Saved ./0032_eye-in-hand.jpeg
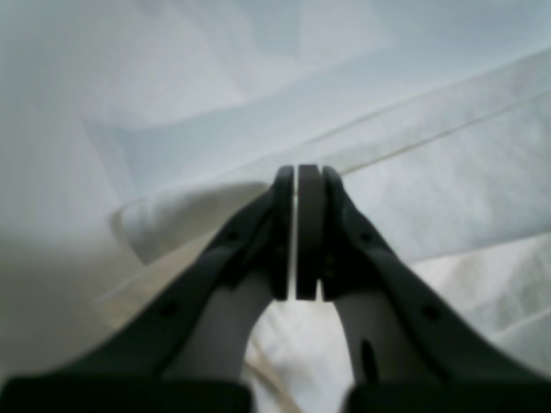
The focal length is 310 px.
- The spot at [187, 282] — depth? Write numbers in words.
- seventy-one millimetres
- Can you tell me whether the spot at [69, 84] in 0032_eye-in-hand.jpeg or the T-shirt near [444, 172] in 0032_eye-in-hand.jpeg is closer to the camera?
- the T-shirt near [444, 172] in 0032_eye-in-hand.jpeg
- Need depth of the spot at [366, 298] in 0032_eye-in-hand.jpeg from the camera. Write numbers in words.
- seventy-six millimetres
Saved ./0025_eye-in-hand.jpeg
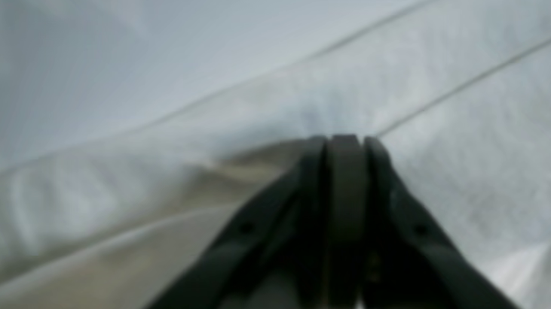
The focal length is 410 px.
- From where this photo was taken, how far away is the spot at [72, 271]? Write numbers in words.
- one hundred thirty-four millimetres
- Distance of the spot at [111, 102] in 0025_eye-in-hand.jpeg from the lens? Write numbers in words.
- one hundred thirty-six millimetres
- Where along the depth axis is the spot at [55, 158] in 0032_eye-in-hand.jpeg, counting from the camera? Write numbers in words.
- one hundred eighty-four millimetres
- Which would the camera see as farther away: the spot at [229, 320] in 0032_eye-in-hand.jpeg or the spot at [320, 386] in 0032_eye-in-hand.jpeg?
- the spot at [320, 386] in 0032_eye-in-hand.jpeg
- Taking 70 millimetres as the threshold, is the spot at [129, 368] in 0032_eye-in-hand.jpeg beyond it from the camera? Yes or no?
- no
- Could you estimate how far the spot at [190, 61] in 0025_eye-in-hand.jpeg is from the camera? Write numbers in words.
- one hundred thirty-three millimetres
